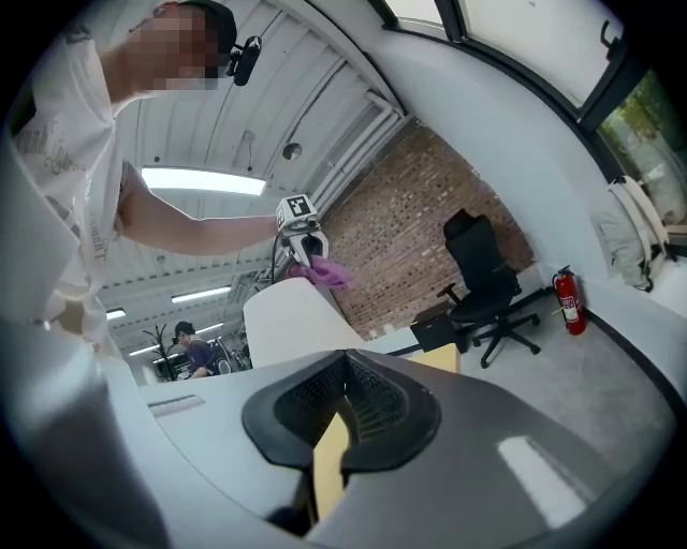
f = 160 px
Question: Is the separation between the surface at <447, 211> and the camera under 0.9 m?
Answer: No

Question: Find any cloth and give the pixel. If it isn't there, say "absent".
Answer: <317, 270>

